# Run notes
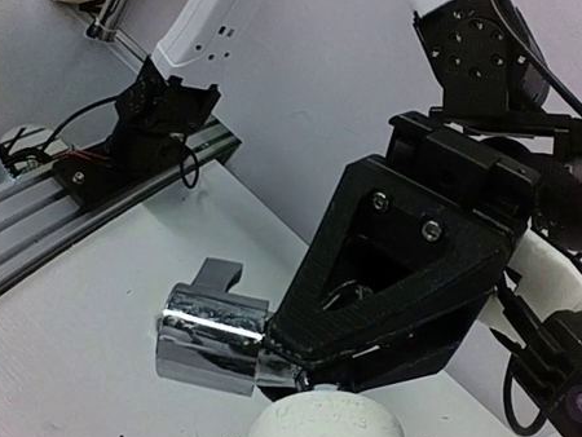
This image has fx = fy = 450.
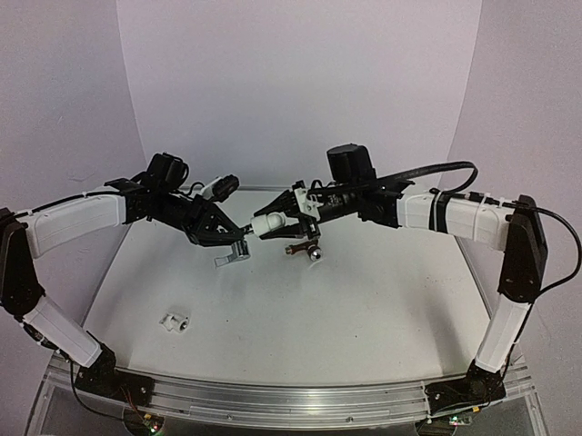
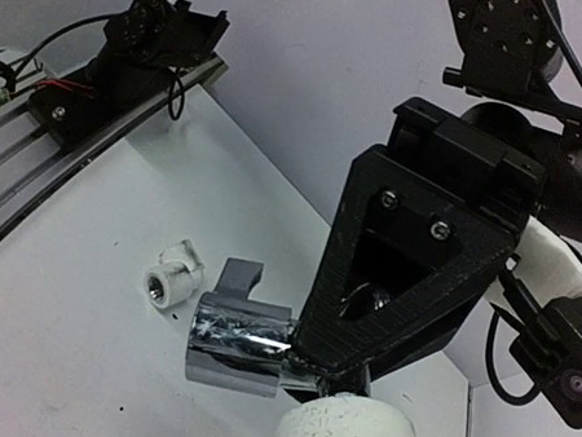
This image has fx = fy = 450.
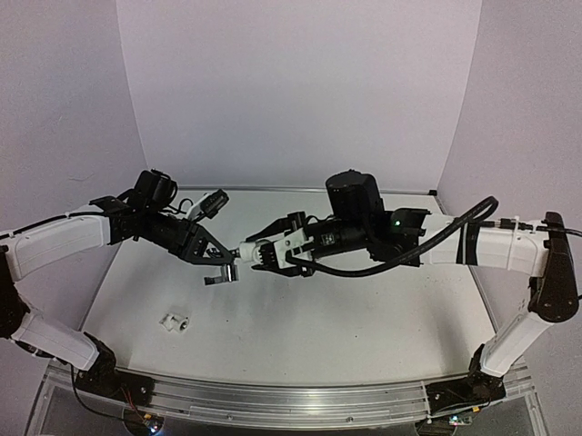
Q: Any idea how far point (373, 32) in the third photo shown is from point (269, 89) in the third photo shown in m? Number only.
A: 0.160
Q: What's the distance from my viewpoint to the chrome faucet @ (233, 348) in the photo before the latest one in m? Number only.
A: 0.125
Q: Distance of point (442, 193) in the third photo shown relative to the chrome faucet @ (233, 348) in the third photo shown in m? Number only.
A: 0.090
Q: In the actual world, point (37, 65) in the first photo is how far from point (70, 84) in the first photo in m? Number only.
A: 0.061
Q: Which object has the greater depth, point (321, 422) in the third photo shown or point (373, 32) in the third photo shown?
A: point (373, 32) in the third photo shown
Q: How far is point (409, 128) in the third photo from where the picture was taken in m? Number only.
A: 0.164
